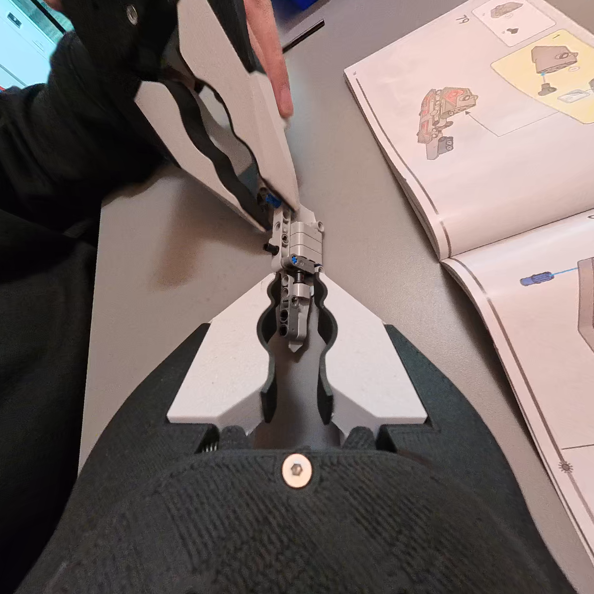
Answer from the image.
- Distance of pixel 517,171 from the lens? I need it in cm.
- Around 12.7 cm
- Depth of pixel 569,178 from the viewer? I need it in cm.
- Around 11.7 cm
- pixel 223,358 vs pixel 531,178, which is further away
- Pixel 531,178
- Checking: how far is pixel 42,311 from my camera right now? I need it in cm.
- Around 22.3 cm
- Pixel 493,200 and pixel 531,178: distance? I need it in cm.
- Around 1.9 cm
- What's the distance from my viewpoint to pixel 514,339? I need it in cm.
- Around 10.4 cm
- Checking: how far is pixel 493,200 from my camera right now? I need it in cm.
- Around 12.6 cm
